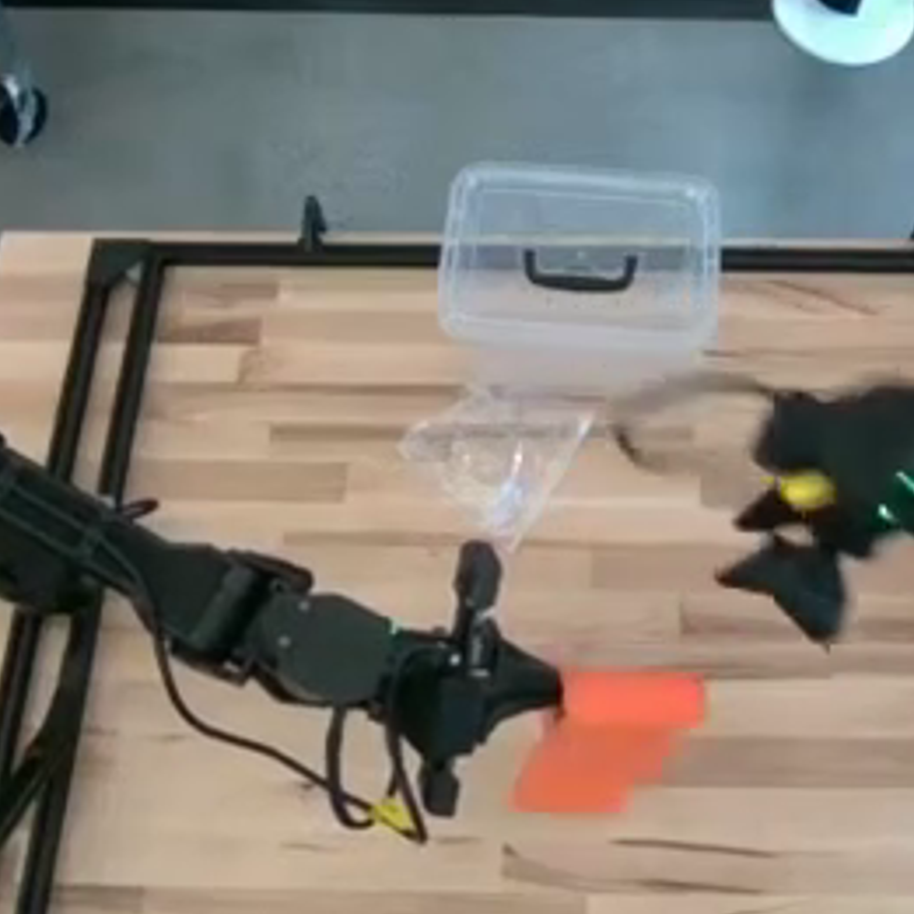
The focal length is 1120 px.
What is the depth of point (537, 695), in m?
0.766
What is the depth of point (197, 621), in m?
0.698
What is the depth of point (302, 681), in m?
0.634
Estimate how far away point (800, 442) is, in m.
0.659
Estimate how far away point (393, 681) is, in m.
0.720
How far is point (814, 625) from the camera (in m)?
0.657
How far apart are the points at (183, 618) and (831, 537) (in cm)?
40.6
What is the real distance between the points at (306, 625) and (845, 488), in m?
0.329
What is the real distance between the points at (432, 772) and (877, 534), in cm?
32.8
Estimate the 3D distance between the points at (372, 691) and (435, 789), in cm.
8.3
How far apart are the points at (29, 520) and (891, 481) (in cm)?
49.8
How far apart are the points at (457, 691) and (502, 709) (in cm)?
8.3
